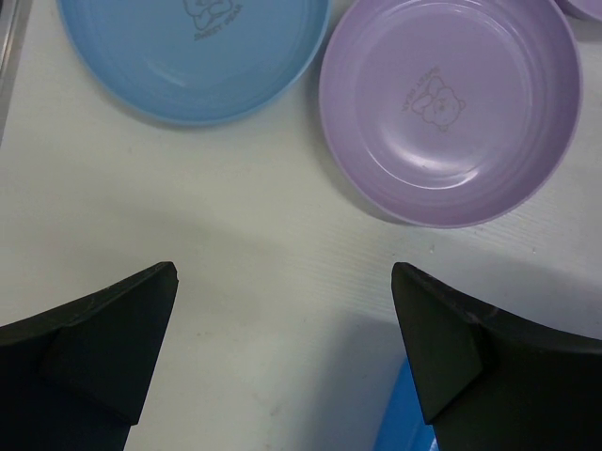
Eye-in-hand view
Width-wise, the small grey cartoon bear at pixel (x=437, y=105) comes in at 3 cm.
In camera coordinates, the blue plate at pixel (x=189, y=61) has a depth of 29 cm.
From the blue plate at pixel (x=189, y=61) to the small grey cartoon bear at pixel (x=437, y=105) it is 20 cm.
In camera coordinates, the small grey cartoon bear at pixel (x=437, y=105) has a depth of 29 cm.
